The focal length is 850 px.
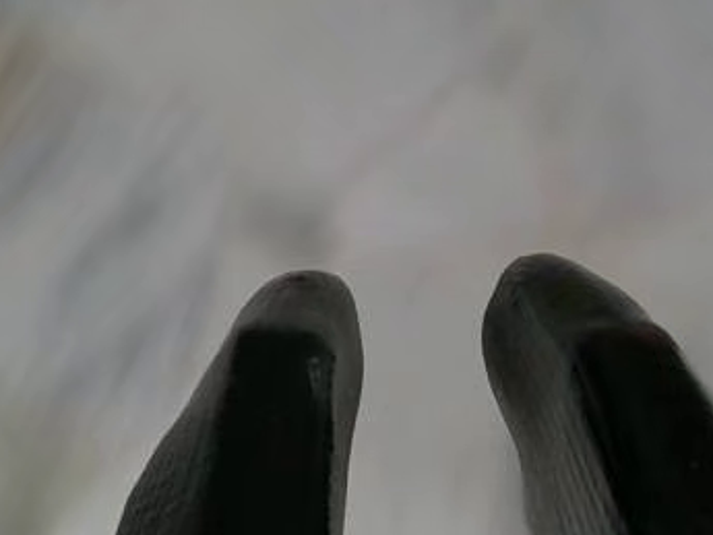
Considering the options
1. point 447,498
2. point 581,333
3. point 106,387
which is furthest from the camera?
point 106,387

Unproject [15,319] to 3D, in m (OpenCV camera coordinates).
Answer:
(-0.335, 0.051, 0.827)

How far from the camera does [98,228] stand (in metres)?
0.83

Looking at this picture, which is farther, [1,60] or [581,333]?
[1,60]

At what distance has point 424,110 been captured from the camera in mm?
808

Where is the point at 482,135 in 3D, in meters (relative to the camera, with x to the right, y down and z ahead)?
(0.121, -0.127, 0.802)

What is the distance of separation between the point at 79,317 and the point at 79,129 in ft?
0.63

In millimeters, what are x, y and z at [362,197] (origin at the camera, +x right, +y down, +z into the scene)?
(6, -67, 803)

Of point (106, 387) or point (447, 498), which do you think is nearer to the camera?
point (447, 498)

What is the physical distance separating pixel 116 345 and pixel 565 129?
0.48 m

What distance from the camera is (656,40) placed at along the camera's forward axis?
803mm

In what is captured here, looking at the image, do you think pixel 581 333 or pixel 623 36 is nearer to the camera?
pixel 581 333

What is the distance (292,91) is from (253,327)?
76.4 cm

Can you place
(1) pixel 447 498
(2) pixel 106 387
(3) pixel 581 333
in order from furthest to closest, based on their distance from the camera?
(2) pixel 106 387
(1) pixel 447 498
(3) pixel 581 333

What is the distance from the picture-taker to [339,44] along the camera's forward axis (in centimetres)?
82.6

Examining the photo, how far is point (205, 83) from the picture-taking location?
83.8cm

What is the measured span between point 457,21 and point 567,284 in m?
0.77

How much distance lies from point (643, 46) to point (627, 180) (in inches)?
5.32

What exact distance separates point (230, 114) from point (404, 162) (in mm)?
180

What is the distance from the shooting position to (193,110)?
2.738 ft

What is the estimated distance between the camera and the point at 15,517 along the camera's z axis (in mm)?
811

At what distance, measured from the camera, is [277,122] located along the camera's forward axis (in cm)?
82.2

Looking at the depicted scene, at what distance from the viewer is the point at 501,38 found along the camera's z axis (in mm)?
812
